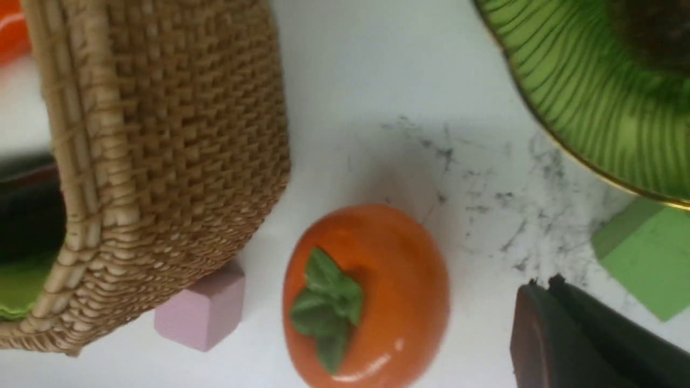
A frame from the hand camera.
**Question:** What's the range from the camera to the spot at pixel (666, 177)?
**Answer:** 180 millimeters

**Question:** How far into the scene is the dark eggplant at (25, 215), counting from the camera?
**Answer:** 243 millimeters

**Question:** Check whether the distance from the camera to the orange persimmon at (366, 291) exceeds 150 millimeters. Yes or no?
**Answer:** yes

